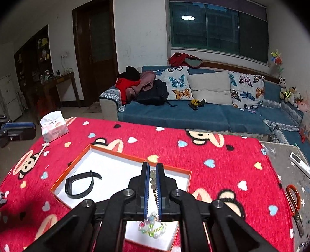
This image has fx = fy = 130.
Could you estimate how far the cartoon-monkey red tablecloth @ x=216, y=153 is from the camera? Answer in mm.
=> 370
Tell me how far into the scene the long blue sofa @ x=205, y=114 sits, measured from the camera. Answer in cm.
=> 128.7
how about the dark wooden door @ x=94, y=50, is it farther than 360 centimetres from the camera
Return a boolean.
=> false
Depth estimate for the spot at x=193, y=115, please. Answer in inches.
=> 50.2
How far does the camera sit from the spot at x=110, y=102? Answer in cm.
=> 131.4
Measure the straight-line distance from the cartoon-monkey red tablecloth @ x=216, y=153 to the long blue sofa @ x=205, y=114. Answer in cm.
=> 99.3
